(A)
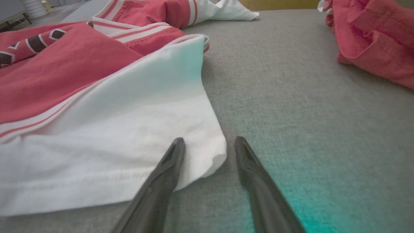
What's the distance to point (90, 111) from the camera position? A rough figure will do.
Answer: 11 centimetres
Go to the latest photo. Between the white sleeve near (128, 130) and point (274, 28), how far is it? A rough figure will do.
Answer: 21 centimetres
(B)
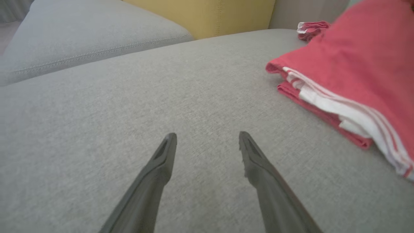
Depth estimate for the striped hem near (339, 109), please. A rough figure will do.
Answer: 15 centimetres
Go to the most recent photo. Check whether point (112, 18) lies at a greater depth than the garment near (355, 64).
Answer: Yep
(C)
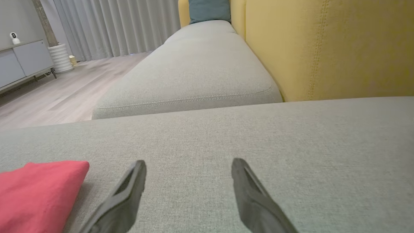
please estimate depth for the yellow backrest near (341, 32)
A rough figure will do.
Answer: 46 centimetres
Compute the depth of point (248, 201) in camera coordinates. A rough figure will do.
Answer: 8 centimetres
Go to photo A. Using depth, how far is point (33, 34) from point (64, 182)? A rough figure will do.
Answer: 21 centimetres
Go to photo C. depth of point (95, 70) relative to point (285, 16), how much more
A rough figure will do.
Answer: 233 centimetres
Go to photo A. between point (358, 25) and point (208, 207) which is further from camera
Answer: Point (358, 25)
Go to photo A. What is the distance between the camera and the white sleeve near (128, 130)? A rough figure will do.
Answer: 11 centimetres
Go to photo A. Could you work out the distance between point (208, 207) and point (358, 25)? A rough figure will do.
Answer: 17 centimetres
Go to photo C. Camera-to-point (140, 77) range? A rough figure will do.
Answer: 71 centimetres
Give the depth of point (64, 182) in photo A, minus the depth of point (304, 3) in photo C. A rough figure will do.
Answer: -41 centimetres
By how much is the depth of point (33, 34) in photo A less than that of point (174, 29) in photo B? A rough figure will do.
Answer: 37 centimetres
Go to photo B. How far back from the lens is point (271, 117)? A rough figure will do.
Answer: 17 centimetres
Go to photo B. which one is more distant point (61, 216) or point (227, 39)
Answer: Point (227, 39)
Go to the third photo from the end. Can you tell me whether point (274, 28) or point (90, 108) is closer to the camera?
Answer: Point (90, 108)
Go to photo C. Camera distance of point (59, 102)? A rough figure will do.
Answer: 183 centimetres
